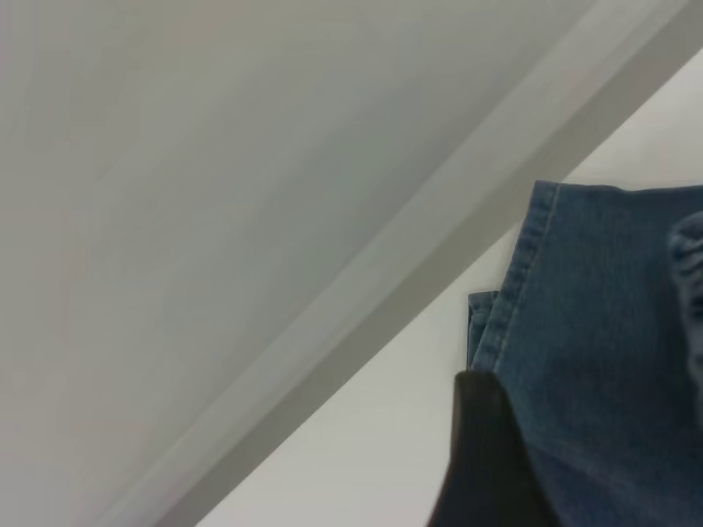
the depth at the waistband at (517, 275)? [centimeters] Digits only.
Answer:
52.9
Camera distance of the leg at (592, 331)? [centimeters] Digits only.
Answer:
49.5
Let me check the distance from the spot at pixel (218, 236) to the leg at (592, 331). [centimeters] Digits only.
Answer:
30.4
how far apart the spot at pixel (208, 97) and the waistband at (517, 275)
[centimeters] Digits only.
Answer:
28.1
